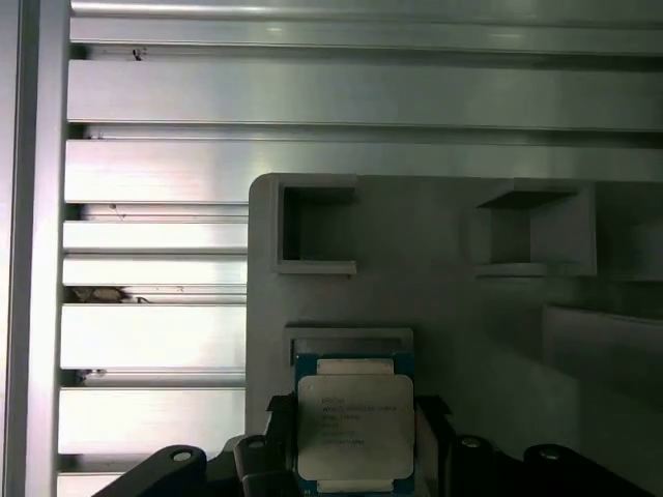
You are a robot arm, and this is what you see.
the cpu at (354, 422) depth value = 5.6 inches
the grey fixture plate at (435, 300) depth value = 7.6 inches
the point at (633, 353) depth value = 5.6 inches
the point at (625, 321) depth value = 5.7 inches
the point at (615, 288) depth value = 7.7 inches
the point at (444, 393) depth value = 7.5 inches
